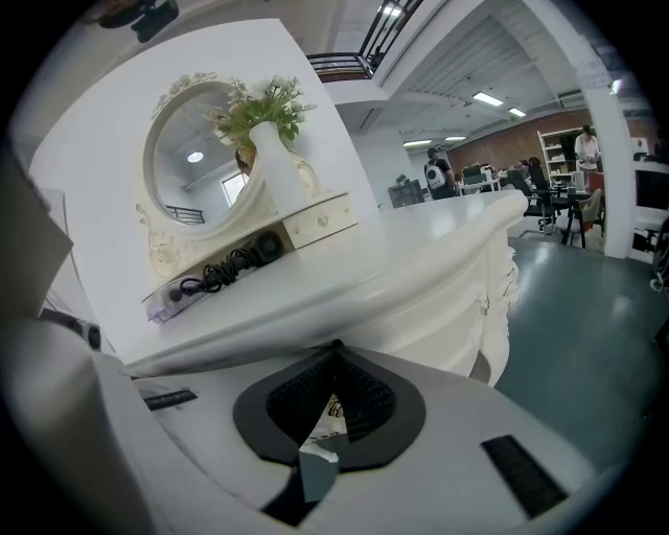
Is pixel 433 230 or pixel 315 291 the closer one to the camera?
pixel 315 291

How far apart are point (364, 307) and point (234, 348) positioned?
81 millimetres

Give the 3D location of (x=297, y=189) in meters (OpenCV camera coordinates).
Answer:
(-0.088, -0.181, 0.344)

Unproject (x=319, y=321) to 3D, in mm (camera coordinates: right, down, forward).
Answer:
(-8, 29, 79)

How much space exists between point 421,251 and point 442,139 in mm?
5906

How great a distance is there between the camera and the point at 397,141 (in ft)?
10.078

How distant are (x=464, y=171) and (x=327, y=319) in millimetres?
5629

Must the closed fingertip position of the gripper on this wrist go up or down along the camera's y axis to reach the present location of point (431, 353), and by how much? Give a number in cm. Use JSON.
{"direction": "down", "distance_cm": 2.2}

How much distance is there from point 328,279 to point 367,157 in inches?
150.18

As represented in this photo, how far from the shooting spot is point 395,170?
124.71 inches

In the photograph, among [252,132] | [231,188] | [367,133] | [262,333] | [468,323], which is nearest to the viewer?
[262,333]

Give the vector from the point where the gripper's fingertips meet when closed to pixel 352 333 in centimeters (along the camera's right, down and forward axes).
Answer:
(1.9, -0.6, -0.2)

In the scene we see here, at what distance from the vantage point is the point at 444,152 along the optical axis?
367.0 cm

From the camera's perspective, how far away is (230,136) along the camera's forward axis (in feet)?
0.980

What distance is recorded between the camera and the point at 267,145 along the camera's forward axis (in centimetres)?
31.0

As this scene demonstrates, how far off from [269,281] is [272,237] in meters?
0.207

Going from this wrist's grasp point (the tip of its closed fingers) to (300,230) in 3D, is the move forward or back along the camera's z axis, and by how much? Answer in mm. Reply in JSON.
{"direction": "forward", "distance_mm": 245}

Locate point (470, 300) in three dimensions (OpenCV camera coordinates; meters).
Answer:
(0.115, 0.028, 0.107)

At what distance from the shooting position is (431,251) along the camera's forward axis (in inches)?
3.38

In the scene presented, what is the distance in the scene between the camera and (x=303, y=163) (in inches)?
16.13

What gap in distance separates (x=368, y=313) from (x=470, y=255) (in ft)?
0.274

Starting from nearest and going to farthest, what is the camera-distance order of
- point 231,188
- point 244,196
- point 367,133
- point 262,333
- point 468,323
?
point 262,333 → point 468,323 → point 244,196 → point 367,133 → point 231,188

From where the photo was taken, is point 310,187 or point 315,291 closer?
point 315,291

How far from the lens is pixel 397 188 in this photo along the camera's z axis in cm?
321.2

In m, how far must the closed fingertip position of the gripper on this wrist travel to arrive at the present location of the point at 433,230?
0.125

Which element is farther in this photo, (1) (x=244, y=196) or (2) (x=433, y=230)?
(1) (x=244, y=196)

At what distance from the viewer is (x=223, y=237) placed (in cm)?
41.4
